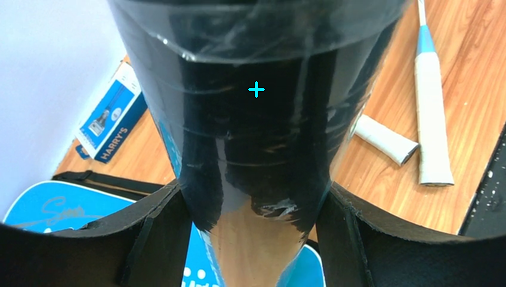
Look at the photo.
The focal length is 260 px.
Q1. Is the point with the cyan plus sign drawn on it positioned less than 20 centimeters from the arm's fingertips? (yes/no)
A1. Yes

